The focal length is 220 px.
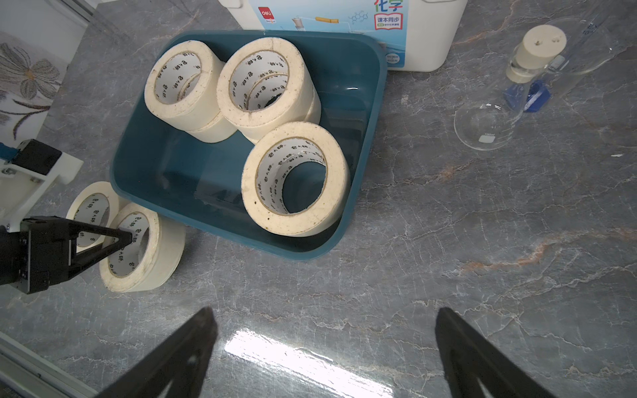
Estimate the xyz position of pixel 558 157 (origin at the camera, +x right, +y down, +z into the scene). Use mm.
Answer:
(251, -36, 238)

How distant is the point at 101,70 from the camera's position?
52.4cm

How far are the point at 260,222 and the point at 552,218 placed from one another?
0.30 metres

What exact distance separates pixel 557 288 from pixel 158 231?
1.453ft

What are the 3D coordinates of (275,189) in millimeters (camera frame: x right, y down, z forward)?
(-61, -4, 289)

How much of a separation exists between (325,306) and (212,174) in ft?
0.83

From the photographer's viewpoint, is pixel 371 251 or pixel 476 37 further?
pixel 476 37

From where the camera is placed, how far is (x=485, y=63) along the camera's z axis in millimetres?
281

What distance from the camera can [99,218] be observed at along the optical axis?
1.286ft

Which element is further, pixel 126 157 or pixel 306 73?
pixel 126 157

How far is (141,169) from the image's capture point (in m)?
0.35

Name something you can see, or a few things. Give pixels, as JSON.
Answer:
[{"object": "glass flask", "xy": [482, 131]}]

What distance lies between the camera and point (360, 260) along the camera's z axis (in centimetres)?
26.8

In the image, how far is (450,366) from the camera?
0.296 feet

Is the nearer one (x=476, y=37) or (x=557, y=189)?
(x=557, y=189)

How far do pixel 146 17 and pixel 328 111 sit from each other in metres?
0.55

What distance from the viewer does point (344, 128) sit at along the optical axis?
31.1cm

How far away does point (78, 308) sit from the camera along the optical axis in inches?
14.69
